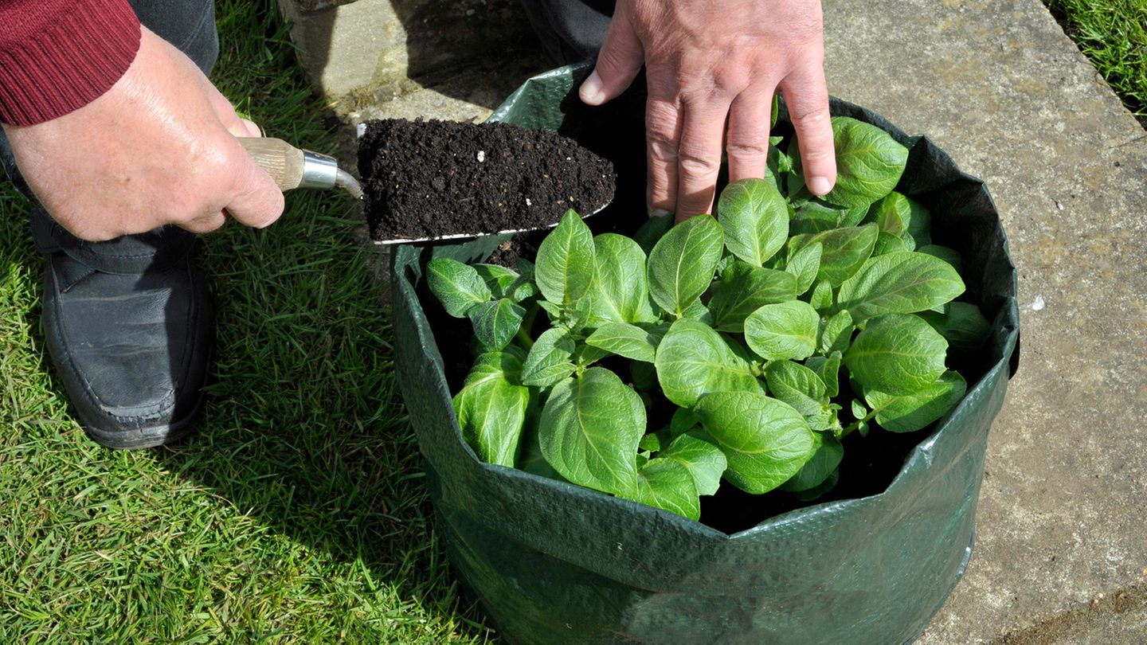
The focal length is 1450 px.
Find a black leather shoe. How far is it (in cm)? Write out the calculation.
Position in the image: (127, 333)
Opposite edges: (102, 244), (159, 443)
Span in the image = √((159 - 102)² + (443 - 244)²) = 207 px
True span ≈ 17.6 cm
Depth = focal length × true span / span in the image = 1450 × 17.6 / 207 = 123.3 cm
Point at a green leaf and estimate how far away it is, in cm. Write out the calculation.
Position in the image: (594, 431)
Opposite edges: (581, 376), (608, 491)
Span in the image = √((608 - 581)² + (491 - 376)²) = 118 px
True span ≈ 7.0 cm
Depth = focal length × true span / span in the image = 1450 × 7.0 / 118 = 86.0 cm
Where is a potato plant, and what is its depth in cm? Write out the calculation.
Position in the image: (717, 338)
Opposite edges: (456, 397), (961, 283)
Span in the image = √((961 - 456)² + (397 - 283)²) = 518 px
True span ≈ 32.4 cm
Depth = focal length × true span / span in the image = 1450 × 32.4 / 518 = 90.7 cm
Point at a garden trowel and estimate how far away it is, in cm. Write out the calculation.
Position in the image: (331, 174)
Opposite edges: (239, 140), (600, 209)
Span in the image = √((600 - 239)² + (209 - 140)²) = 368 px
True span ≈ 24.9 cm
Depth = focal length × true span / span in the image = 1450 × 24.9 / 368 = 98.1 cm
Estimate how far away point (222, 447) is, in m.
1.210
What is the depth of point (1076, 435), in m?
1.168
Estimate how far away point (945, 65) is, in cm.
135.5
